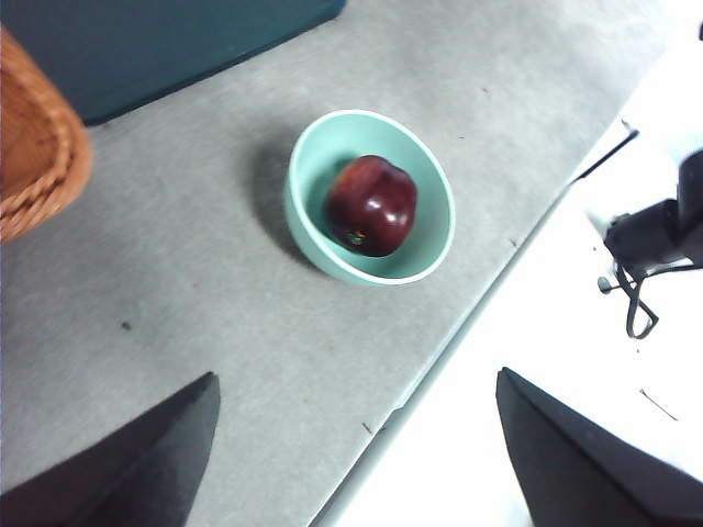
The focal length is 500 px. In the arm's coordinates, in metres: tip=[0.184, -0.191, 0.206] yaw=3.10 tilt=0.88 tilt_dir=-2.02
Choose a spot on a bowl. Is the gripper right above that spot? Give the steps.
Bowl: at (431, 235)
Going straight down, the gripper lands at: (219, 444)
Offset right in the image ≈ 0.121 m
Offset up in the image ≈ 0.136 m
Image right, in the arm's axes = (cos(yaw), sin(yaw)) = (cos(3.10), sin(3.10)) = (-0.999, 0.042)
Image up, in the arm's axes = (-sin(yaw), cos(yaw)) = (-0.042, -0.999)
Move = offset right × image right + offset up × image up = 0.121 × (-0.999, 0.042) + 0.136 × (-0.042, -0.999) = (-0.127, -0.131) m
Target = tip + move = (0.184, -0.191) + (-0.127, -0.131) = (0.057, -0.322) m
Distance to move = √((-0.127)² + (-0.131)²) = 0.182 m
Lined up (within 0.02 m)? 0.182 ≥ 0.02, so no
